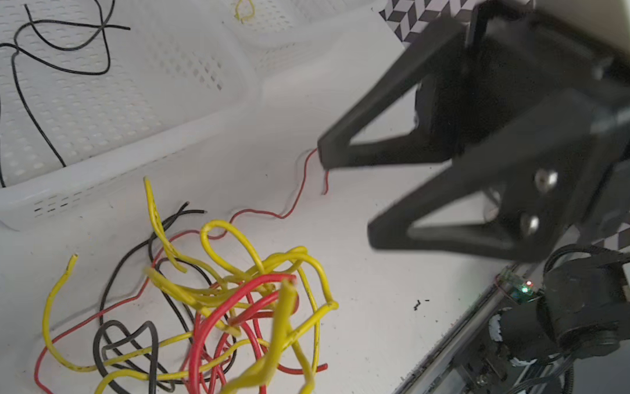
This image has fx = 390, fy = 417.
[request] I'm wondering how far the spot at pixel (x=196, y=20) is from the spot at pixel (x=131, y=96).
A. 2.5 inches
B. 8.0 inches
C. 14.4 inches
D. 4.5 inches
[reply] D
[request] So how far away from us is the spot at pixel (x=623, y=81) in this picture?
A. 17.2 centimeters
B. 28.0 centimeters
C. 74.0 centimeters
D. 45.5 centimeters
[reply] A
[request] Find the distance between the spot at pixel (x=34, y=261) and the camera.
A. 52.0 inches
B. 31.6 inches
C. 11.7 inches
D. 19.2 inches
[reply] C
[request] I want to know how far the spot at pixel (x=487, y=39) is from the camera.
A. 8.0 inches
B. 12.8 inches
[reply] A
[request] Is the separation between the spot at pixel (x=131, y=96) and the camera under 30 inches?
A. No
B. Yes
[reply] B
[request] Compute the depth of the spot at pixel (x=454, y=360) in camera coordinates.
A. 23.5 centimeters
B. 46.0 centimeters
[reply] B
